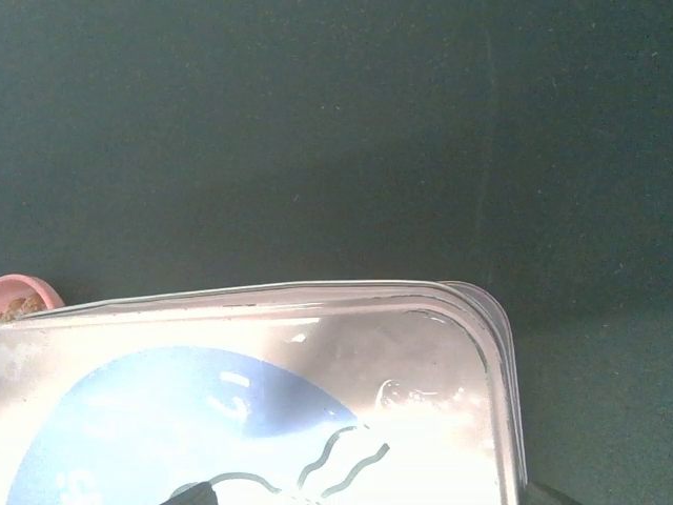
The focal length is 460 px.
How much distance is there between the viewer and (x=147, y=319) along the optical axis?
14.8cm

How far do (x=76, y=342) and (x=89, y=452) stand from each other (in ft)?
0.122

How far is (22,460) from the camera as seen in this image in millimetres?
166

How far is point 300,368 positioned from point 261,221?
86mm

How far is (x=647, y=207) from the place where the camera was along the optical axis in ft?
0.466

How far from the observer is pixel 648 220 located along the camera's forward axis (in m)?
0.142

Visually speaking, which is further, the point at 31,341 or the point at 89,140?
the point at 89,140

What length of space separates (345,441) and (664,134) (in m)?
0.139

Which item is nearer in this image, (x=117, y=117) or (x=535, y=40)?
(x=535, y=40)

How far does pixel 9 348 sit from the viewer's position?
6.65 inches

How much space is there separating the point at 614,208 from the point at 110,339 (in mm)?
172

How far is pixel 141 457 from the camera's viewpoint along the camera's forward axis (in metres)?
0.148

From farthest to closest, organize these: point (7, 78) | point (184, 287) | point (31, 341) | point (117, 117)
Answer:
point (7, 78)
point (117, 117)
point (184, 287)
point (31, 341)

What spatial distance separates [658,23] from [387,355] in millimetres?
140

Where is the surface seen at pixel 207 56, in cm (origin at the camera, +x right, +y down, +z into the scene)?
(-5.9, -9.1, 21.3)

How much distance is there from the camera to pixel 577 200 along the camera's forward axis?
15.0 centimetres

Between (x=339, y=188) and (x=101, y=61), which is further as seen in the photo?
(x=101, y=61)

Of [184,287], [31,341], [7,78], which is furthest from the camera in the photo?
[7,78]

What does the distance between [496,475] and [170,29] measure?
9.07 inches

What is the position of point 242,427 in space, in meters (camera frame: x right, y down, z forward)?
(-0.027, 0.052, 0.135)

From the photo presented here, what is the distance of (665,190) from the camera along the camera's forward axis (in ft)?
0.461

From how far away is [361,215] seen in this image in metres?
0.181

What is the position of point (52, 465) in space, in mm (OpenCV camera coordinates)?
(-98, 74, 162)
